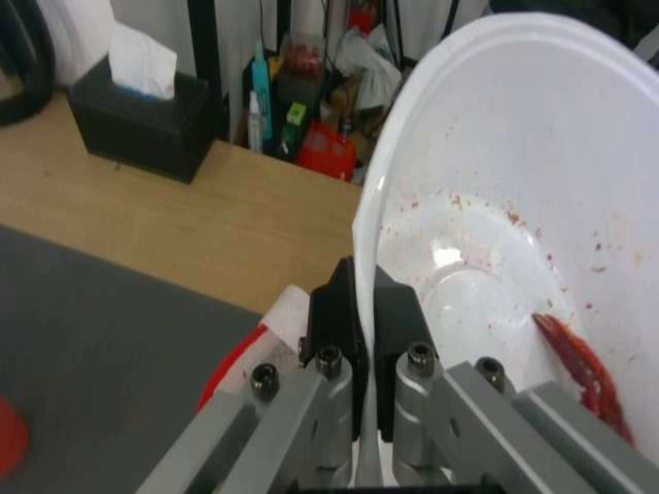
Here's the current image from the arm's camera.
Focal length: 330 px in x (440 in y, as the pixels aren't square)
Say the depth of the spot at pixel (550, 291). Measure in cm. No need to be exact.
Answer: 20 centimeters.
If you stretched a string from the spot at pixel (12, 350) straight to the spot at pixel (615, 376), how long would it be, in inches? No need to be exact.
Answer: 25 inches.
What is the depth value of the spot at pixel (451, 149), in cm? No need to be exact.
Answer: 18 centimeters.
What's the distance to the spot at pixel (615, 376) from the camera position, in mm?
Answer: 183 millimeters.
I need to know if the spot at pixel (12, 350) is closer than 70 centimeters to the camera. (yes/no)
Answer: Yes.
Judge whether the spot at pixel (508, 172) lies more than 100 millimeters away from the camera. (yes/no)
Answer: Yes.
